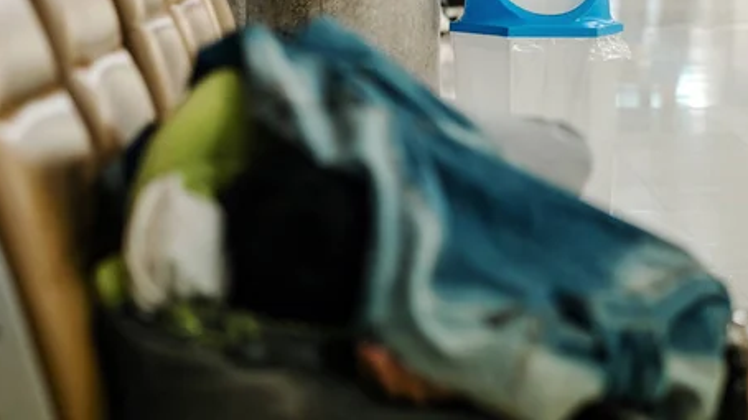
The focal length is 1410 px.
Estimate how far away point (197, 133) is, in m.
1.595
